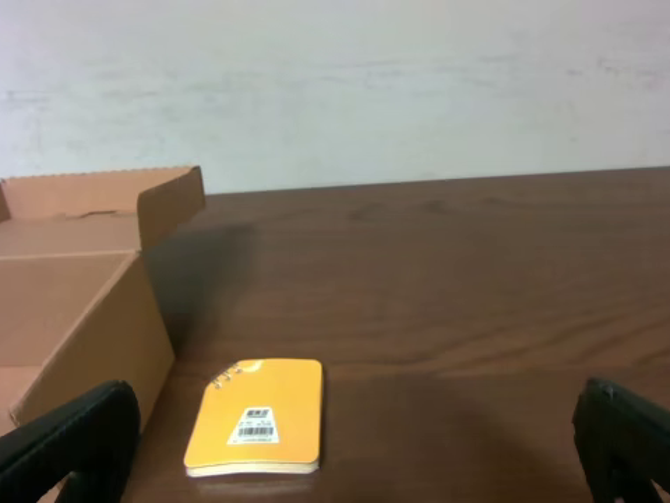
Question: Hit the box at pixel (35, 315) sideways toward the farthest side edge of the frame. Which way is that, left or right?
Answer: right

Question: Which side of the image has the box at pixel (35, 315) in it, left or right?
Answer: left

